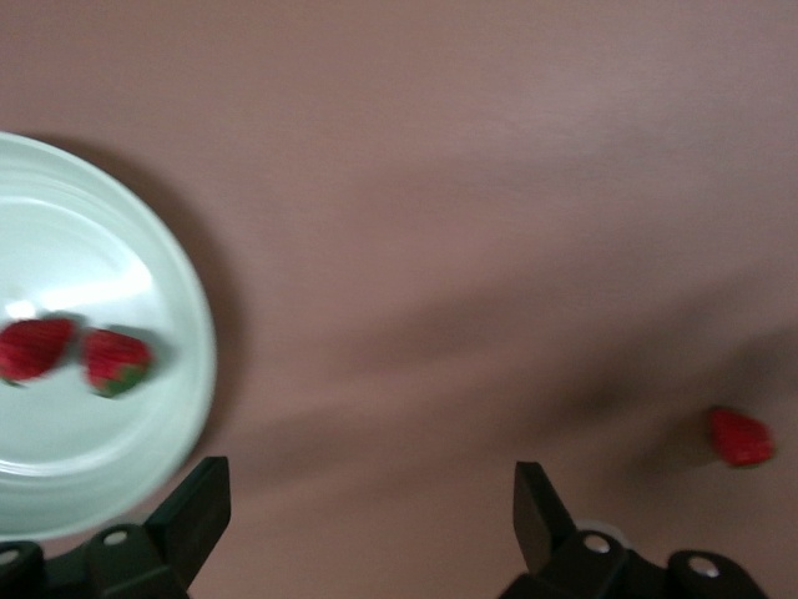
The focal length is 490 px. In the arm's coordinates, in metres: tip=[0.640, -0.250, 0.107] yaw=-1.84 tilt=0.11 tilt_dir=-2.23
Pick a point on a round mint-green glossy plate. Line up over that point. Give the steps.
Round mint-green glossy plate: at (87, 255)
Where the gripper would land: (365, 390)
Error right in the picture: about -0.137 m
Error up in the picture: about 0.079 m
Picture right, in the arm's axes = (cos(yaw), sin(yaw)) = (cos(-1.84), sin(-1.84)) = (-0.266, -0.964)
Picture up, in the arm's axes = (-sin(yaw), cos(yaw)) = (0.964, -0.266)
Move = error right * picture right + error up * picture up = -0.137 * (-0.266, -0.964) + 0.079 * (0.964, -0.266) = (0.113, 0.111) m
Goal = tip + move = (0.640, -0.250) + (0.113, 0.111) = (0.753, -0.139) m
Distance to move = sqrt(0.113^2 + 0.111^2) = 0.158 m
Lined up before the move (within 0.02 m)? 0.158 >= 0.02, so no
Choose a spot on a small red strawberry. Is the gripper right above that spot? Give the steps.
Small red strawberry: at (117, 361)
Where the gripper would land: (365, 390)
Error right in the picture: about -0.118 m
Error up in the picture: about 0.030 m
Picture right, in the arm's axes = (cos(yaw), sin(yaw)) = (cos(-1.84), sin(-1.84)) = (-0.266, -0.964)
Picture up, in the arm's axes = (-sin(yaw), cos(yaw)) = (0.964, -0.266)
Move = error right * picture right + error up * picture up = -0.118 * (-0.266, -0.964) + 0.030 * (0.964, -0.266) = (0.060, 0.106) m
Goal = tip + move = (0.640, -0.250) + (0.060, 0.106) = (0.700, -0.144) m
Distance to move = sqrt(0.060^2 + 0.106^2) = 0.122 m
Lined up (within 0.02 m)? 0.122 >= 0.02, so no
